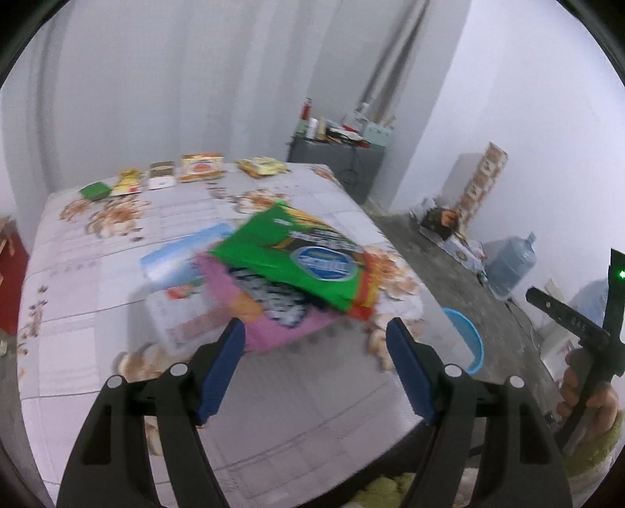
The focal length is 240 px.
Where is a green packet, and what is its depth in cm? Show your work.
Pixel: (285, 244)
Edges: (240, 227), (378, 284)
Size in pixels = √((378 - 240)² + (284 - 227)²) = 149 px
Physical size ≈ 14.9 cm
Depth = focal length × physical size / size in pixels = 240 × 14.9 / 149 = 24.0 cm
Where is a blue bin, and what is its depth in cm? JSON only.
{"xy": [459, 320], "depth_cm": 72.5}
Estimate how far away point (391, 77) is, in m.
1.147
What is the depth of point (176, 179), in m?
0.420
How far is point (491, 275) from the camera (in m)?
1.271
